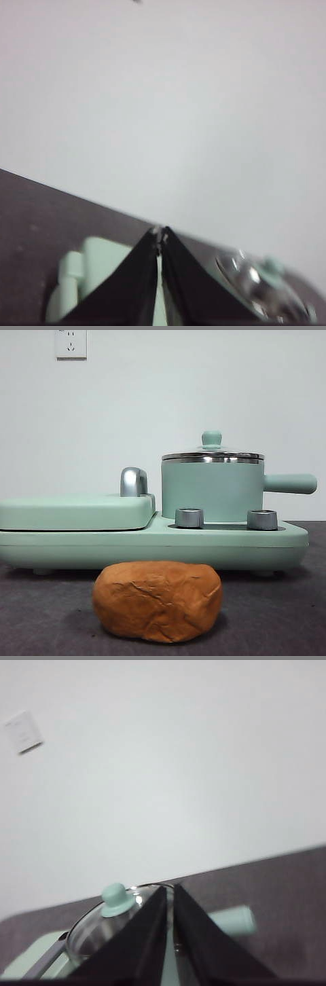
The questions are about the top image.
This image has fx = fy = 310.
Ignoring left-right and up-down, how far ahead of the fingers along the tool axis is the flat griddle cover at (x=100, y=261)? 231 mm.
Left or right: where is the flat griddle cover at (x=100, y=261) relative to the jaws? Left.
